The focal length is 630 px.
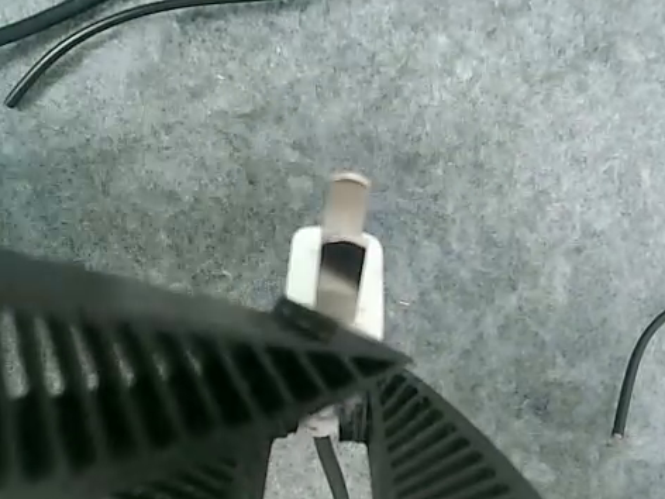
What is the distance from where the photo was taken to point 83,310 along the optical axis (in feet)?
0.190

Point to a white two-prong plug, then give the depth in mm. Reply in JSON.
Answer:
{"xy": [337, 265], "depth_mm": 94}

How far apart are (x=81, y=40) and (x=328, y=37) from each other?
8.0 centimetres

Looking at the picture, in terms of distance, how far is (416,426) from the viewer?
103 millimetres

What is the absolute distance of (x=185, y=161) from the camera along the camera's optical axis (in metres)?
0.215

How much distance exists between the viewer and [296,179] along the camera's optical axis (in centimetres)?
21.9

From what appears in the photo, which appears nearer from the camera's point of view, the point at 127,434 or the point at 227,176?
the point at 127,434

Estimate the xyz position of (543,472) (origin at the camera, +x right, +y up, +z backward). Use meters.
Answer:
(0.078, -0.083, -0.230)

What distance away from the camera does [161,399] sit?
6.2cm

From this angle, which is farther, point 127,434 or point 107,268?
point 107,268

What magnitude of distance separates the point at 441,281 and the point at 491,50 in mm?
84

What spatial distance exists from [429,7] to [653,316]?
0.141 metres

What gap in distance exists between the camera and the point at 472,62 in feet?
0.738

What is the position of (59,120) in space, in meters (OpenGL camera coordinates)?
(-0.087, 0.041, -0.210)

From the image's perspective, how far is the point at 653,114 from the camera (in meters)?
0.233

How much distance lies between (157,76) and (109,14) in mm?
24

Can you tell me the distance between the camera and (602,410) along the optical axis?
0.232 metres
